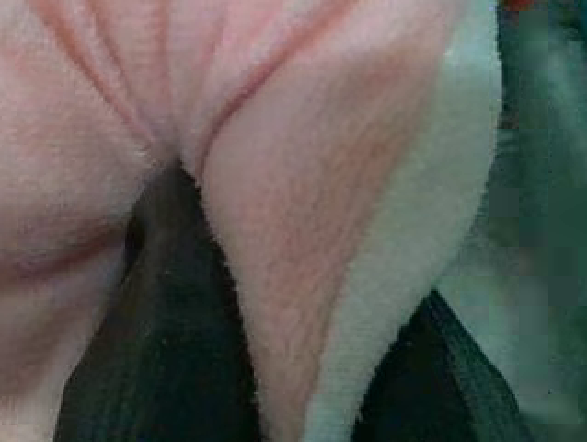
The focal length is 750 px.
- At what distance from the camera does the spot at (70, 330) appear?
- 10 cm
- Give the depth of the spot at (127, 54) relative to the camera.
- 9 cm
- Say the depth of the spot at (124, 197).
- 9 cm
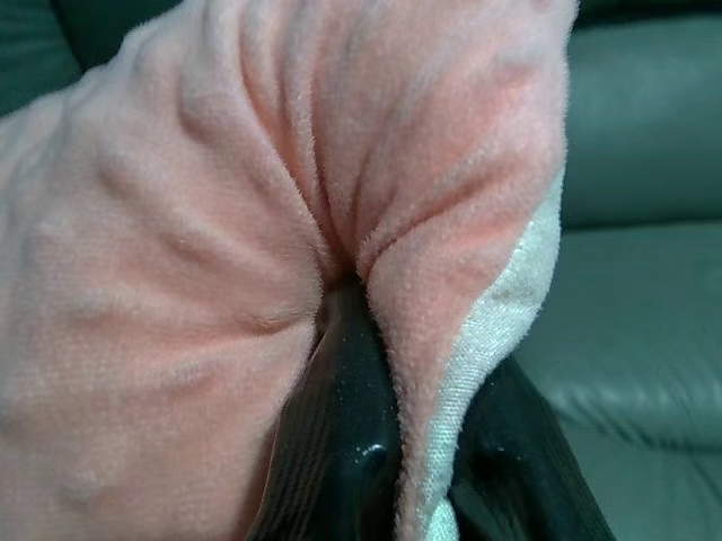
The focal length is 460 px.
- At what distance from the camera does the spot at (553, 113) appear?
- 7 cm
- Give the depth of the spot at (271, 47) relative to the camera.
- 9 cm
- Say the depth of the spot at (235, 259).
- 9 cm
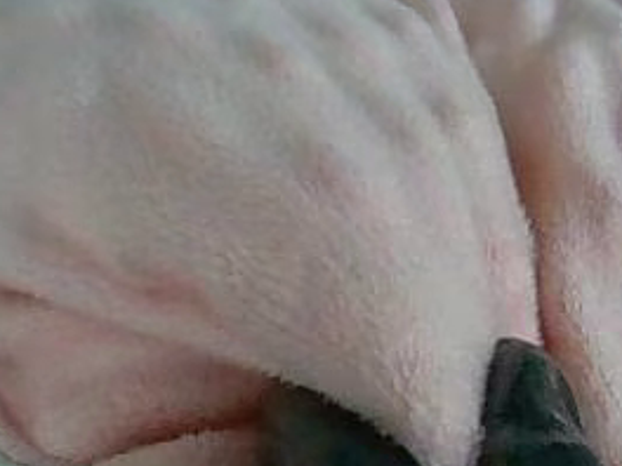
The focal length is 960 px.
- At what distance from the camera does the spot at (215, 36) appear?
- 11 cm
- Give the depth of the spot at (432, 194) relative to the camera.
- 10 cm
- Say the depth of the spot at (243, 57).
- 11 cm
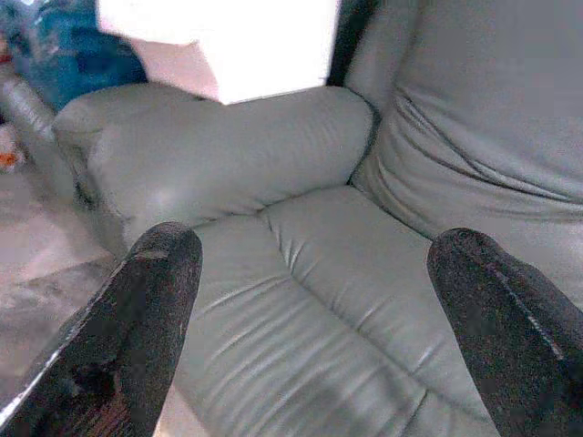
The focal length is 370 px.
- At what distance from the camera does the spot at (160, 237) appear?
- 9 cm
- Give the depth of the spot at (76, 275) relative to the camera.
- 112 cm
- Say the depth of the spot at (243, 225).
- 64 cm
